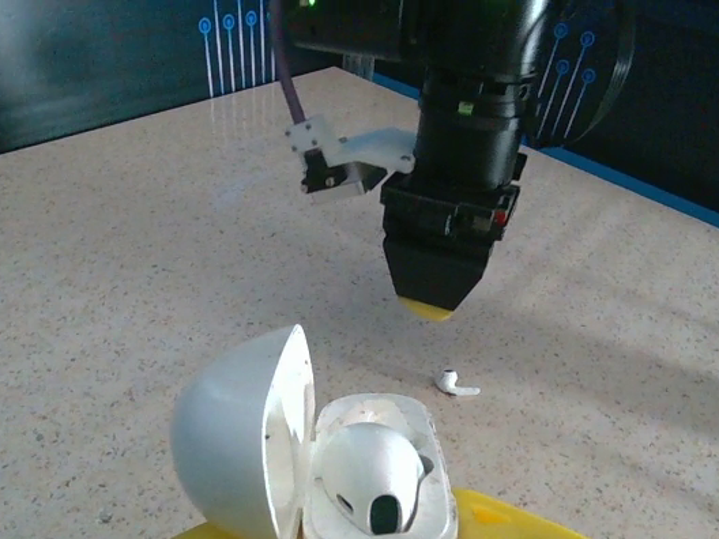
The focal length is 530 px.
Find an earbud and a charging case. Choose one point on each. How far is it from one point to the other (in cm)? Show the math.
Earbud: at (372, 470), depth ≈ 6.9 cm
Charging case: at (248, 438), depth ≈ 6.2 cm
Difference across the image ≈ 1.5 cm
Depth difference = 6.9 − 6.2 = 0.7 cm
Distance = √(difference across the image² + depth difference²) = √(1.5² + 0.7²) = 1.7 cm
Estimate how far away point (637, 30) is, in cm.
61.9
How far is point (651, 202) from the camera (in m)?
0.633
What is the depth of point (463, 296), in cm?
30.9
